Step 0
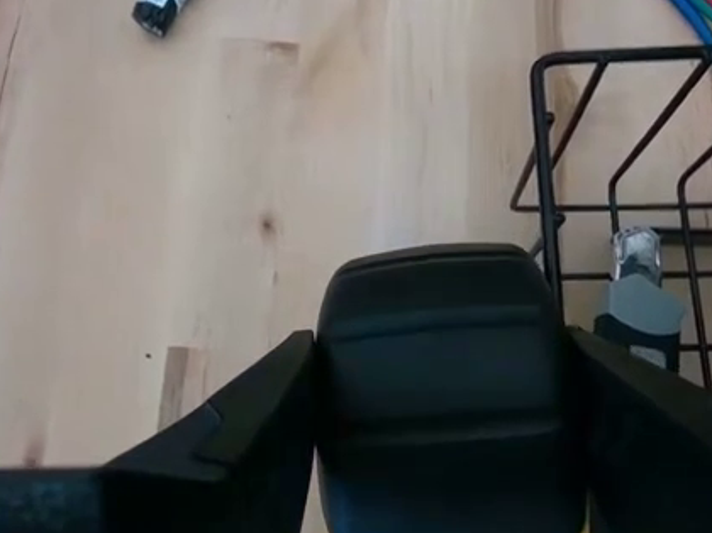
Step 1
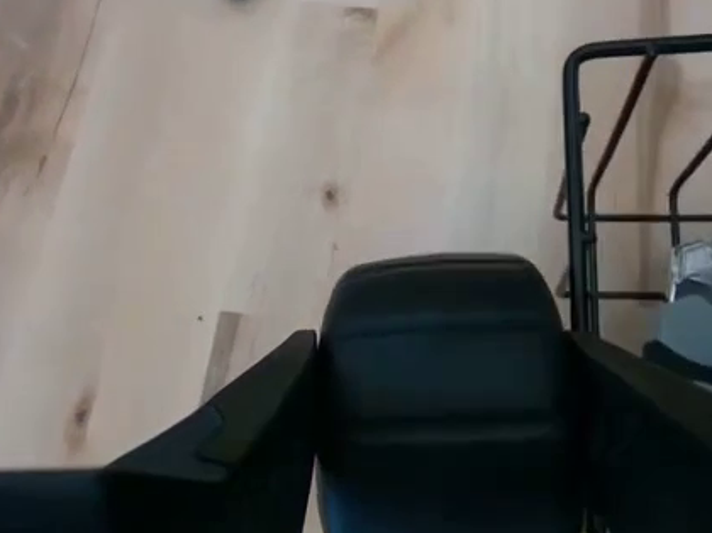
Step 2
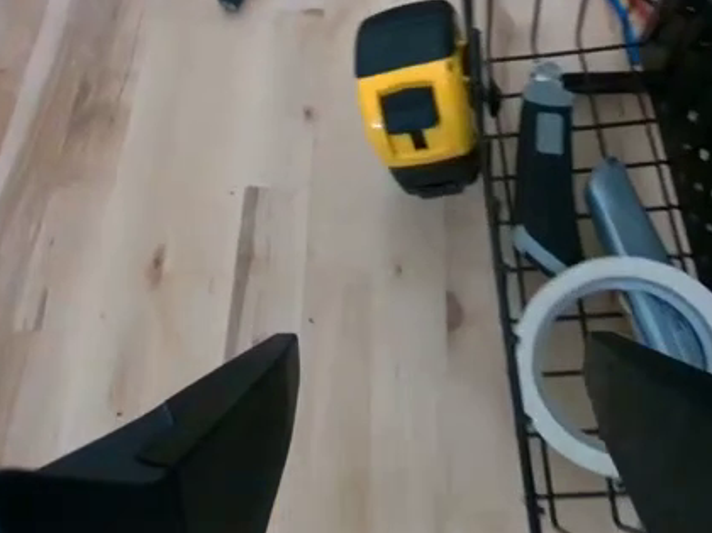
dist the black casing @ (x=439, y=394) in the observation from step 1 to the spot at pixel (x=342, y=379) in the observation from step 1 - 1.5 cm.
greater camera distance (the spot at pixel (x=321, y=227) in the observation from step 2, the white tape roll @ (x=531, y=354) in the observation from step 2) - The spot at pixel (x=321, y=227) in the observation from step 2.
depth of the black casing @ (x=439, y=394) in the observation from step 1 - 8.5 cm.
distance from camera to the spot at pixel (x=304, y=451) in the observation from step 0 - 8.9 cm.
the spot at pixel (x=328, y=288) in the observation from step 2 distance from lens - 34.1 cm.
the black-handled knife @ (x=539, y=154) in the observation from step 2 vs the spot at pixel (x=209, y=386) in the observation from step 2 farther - The black-handled knife @ (x=539, y=154) in the observation from step 2.
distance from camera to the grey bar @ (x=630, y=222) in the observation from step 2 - 28.1 cm.
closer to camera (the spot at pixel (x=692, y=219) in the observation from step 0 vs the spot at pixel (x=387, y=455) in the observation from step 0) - The spot at pixel (x=387, y=455) in the observation from step 0.
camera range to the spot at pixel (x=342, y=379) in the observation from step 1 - 8.8 cm.
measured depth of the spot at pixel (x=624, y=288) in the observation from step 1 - 22.0 cm.
